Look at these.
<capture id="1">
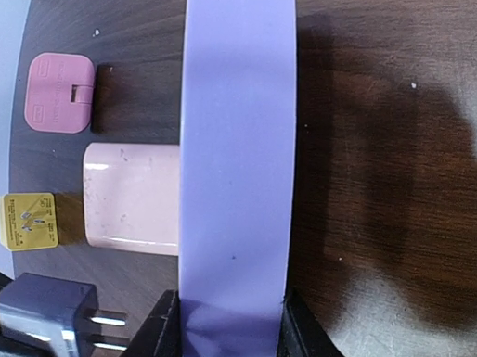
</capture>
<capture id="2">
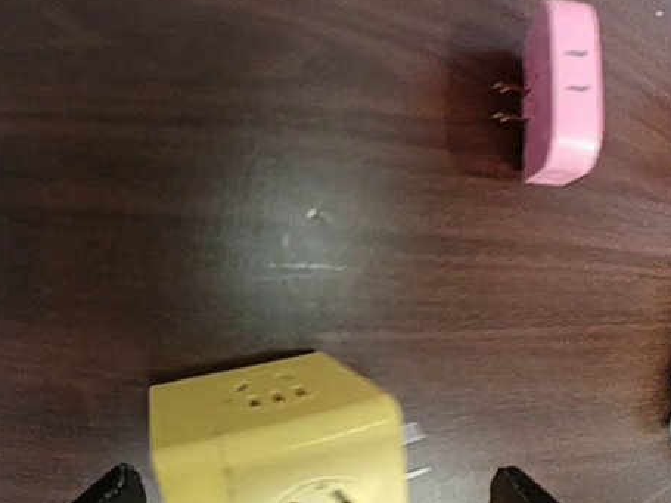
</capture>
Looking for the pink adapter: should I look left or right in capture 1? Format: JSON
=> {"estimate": "left"}
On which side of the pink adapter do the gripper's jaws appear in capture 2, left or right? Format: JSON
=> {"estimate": "left"}
